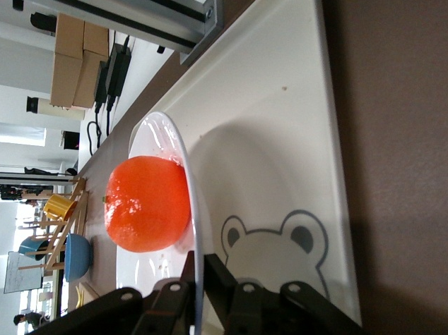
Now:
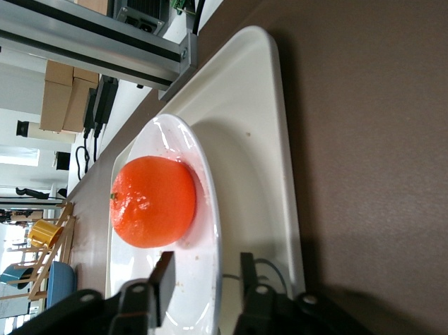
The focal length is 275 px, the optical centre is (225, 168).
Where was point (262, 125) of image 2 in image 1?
[301, 78]
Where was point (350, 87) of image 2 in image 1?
[406, 27]
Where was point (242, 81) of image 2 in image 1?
[277, 35]
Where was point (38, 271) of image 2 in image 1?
[54, 244]
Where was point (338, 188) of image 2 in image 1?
[389, 133]
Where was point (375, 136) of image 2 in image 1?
[435, 75]
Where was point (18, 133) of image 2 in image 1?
[28, 109]
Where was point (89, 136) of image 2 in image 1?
[100, 111]
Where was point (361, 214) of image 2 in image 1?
[415, 157]
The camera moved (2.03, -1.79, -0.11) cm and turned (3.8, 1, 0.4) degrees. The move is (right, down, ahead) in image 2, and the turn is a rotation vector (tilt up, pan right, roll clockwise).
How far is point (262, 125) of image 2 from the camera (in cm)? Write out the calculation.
Match in image 1: (301, 78)
Lens distortion: small
Corrected for the turn = (301, 78) rotated by (-3.8, -1, -0.4) degrees = (294, 98)
Shift in x = 294 - 262 = 32 px
Pixels from centre = 294 - 225 = 69 px
Depth = (focal length * move right - pixels from centre * move ahead) / shift = (275 * 2.03 - 69 * (-0.11)) / 32 = (558.25 - (-7.59)) / 32 = 565.84 / 32 = 17.7 cm
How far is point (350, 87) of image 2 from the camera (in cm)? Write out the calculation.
Match in image 1: (406, 27)
Lens distortion: small
Corrected for the turn = (406, 27) rotated by (-3.8, -1, -0.4) degrees = (393, 50)
Shift in x = 393 - 350 = 43 px
Pixels from centre = 393 - 225 = 168 px
Depth = (focal length * move right - pixels from centre * move ahead) / shift = (275 * 2.03 - 168 * (-0.11)) / 43 = (558.25 - (-18.48)) / 43 = 576.73 / 43 = 13.4 cm
